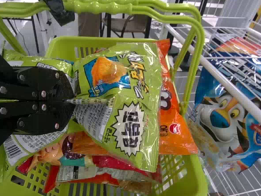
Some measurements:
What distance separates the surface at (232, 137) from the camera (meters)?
Approx. 0.394 m
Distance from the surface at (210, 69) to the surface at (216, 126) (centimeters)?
Approx. 19.8 cm
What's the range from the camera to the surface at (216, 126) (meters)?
Approx. 0.427 m
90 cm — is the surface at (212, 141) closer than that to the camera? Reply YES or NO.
YES
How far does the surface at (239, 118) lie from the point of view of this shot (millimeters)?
Approx. 385 mm
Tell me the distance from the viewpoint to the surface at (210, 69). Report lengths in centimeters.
Approx. 28.9 cm
